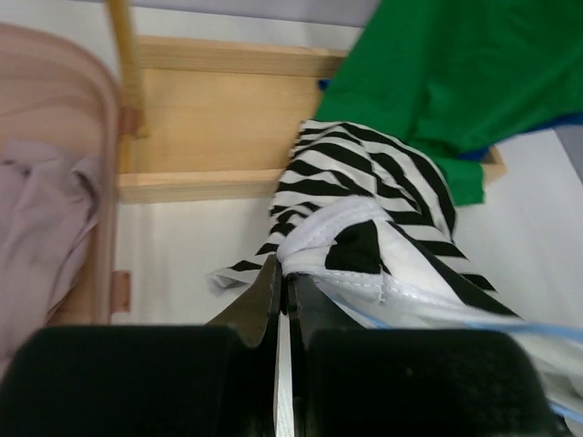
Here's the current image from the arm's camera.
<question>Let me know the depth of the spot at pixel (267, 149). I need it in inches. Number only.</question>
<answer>20.6</answer>
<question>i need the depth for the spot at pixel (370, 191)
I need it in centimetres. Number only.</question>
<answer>42.8</answer>
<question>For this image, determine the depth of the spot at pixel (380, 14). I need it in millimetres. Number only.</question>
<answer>449</answer>
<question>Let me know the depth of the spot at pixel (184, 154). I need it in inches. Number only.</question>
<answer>19.2</answer>
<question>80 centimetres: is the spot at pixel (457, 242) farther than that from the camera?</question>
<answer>No</answer>
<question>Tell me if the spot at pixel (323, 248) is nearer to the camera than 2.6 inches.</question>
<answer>No</answer>
